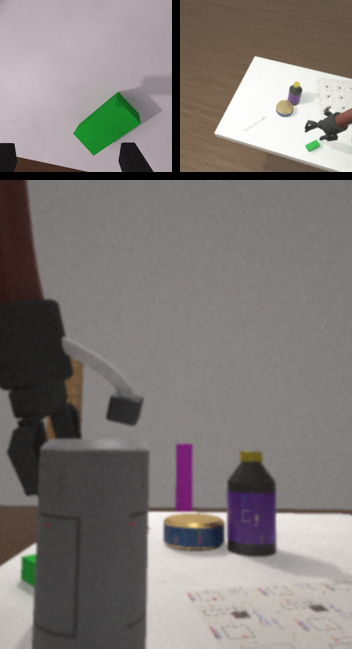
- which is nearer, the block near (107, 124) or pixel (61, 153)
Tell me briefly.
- Looks like the block near (107, 124).
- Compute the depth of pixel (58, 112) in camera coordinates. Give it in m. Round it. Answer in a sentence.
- The depth is 0.18 meters.
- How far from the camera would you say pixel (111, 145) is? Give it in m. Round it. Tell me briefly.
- About 0.17 meters.
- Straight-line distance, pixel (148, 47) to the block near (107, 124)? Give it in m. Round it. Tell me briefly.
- Roughly 0.08 meters in a straight line.
